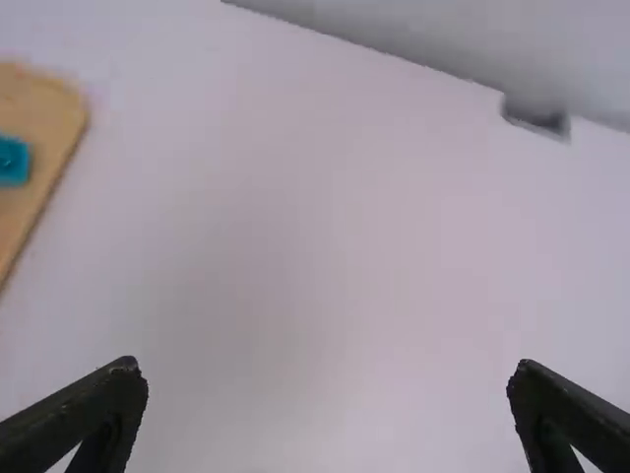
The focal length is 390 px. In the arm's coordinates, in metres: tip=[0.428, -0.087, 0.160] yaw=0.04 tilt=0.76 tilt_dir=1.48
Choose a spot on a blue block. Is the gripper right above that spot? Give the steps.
Blue block: at (11, 161)
Spot straight below the gripper: (294, 364)
Error right in the image ≈ -0.207 m
Error up in the image ≈ 0.141 m
Image right, in the arm's axes = (cos(yaw), sin(yaw)) = (cos(0.04), sin(0.04)) = (0.999, 0.040)
Image up, in the arm's axes = (-sin(yaw), cos(yaw)) = (-0.040, 0.999)
Move = error right * image right + error up * image up = -0.207 * (0.999, 0.040) + 0.141 * (-0.040, 0.999) = (-0.212, 0.133) m
Goal = tip + move = (0.428, -0.087) + (-0.212, 0.133) = (0.216, 0.046) m
Distance to move = sqrt((-0.212)^2 + 0.133^2) = 0.250 m
Lined up (within 0.02 m)? 0.250 >= 0.02, so no
